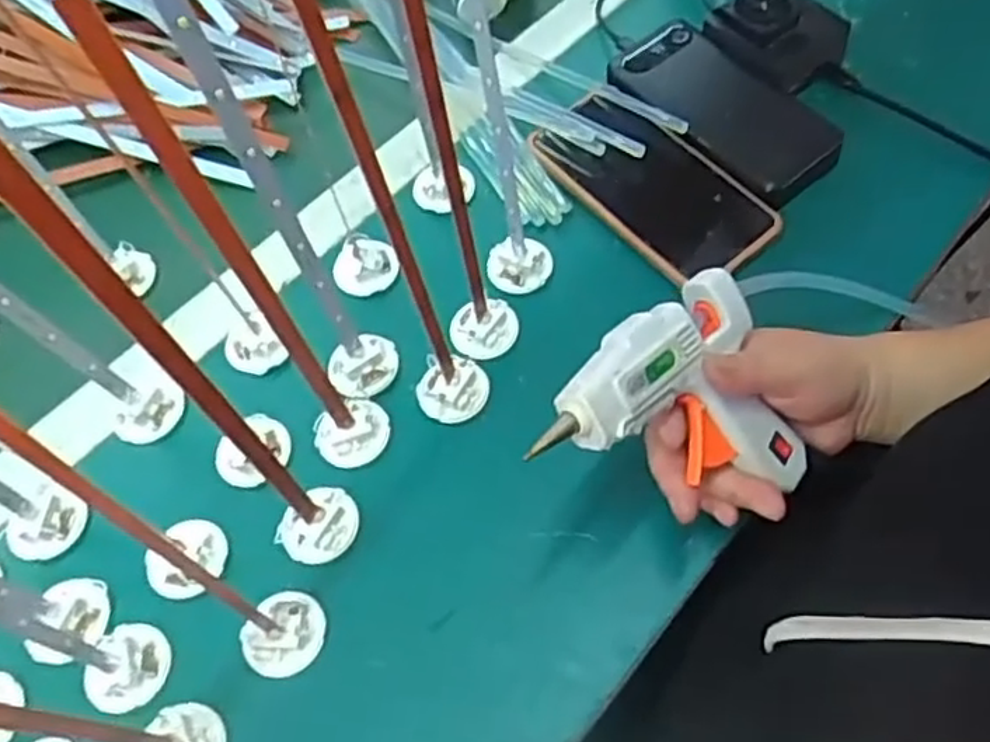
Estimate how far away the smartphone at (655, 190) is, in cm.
55.9
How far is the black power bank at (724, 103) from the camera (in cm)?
58.3
